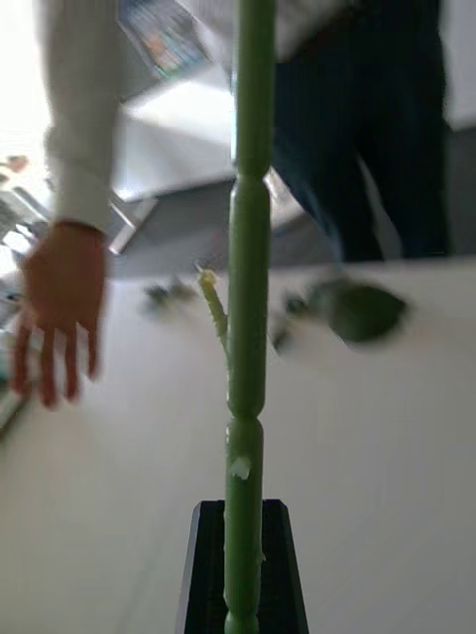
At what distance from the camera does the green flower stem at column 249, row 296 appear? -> It's 5.8 centimeters away.
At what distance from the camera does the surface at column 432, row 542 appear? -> It's 33.8 centimeters away.
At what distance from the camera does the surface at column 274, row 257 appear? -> It's 193.8 centimeters away.
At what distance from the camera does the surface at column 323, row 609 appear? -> It's 34.8 centimeters away.
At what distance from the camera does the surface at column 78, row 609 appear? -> It's 46.9 centimeters away.
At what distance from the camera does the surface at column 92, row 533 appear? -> It's 52.8 centimeters away.
